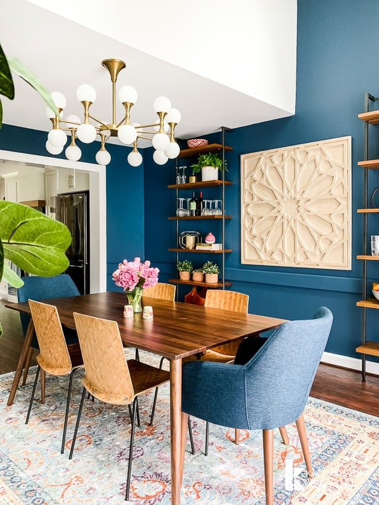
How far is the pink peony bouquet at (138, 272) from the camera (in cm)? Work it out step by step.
Opposite edges: (112, 274), (158, 274)
Actual size ≈ 29.2 cm
Size in the image = 158 − 112 = 46 px
Focal length ≈ 400 px
Depth = focal length × actual size ÷ size in the image = 400 × 29.2 ÷ 46 = 253.9 cm
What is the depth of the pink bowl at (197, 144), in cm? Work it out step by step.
Opposite edges: (187, 144), (208, 141)
Actual size ≈ 24.1 cm
Size in the image = √((208 − 187)² + (144 − 141)²) = 21 px
Depth = focal length × actual size ÷ size in the image = 400 × 24.1 ÷ 21 = 459.0 cm
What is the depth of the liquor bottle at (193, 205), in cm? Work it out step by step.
Opposite edges: (193, 191), (193, 216)
Actual size ≈ 28.8 cm
Size in the image = 216 − 191 = 25 px
Depth = focal length × actual size ÷ size in the image = 400 × 28.8 ÷ 25 = 460.8 cm
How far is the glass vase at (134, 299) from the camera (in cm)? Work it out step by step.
Opposite edges: (136, 286), (134, 313)
Actual size ≈ 17.0 cm
Size in the image = √((136 − 134)² + (313 − 286)²) = 27 px
Depth = focal length × actual size ÷ size in the image = 400 × 17.0 ÷ 27 = 251.9 cm
